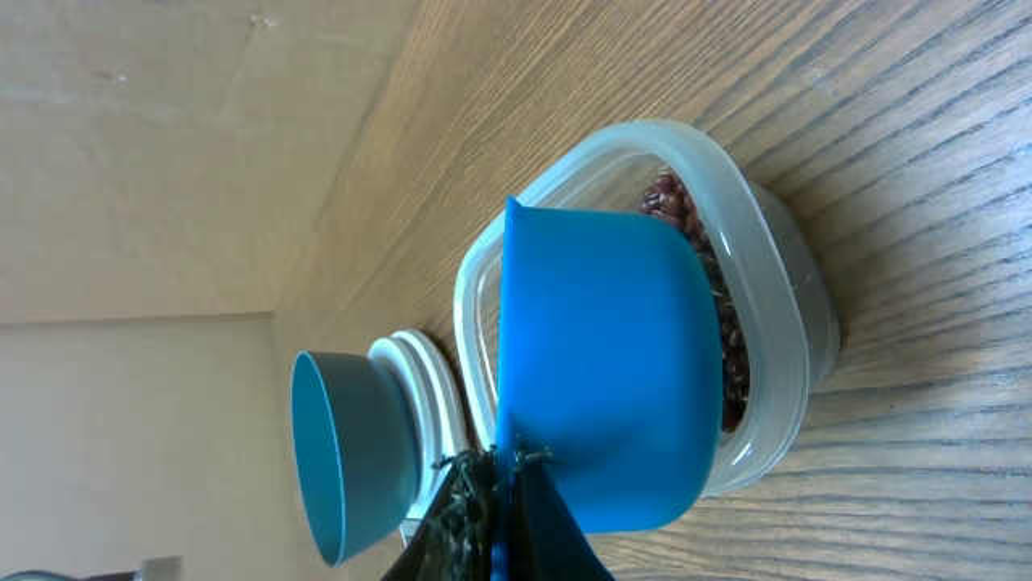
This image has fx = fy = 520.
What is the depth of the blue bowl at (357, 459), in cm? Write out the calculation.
True size ≈ 13.9 cm
Opposite edges: (342, 354), (369, 544)
Apparent size = √((369 - 342)² + (544 - 354)²) = 192 px
Depth = focal length × true size / apparent size = 520 × 13.9 / 192 = 37.6 cm
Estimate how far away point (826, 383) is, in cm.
18.3
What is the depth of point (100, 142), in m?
0.530
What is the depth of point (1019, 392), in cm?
14.1
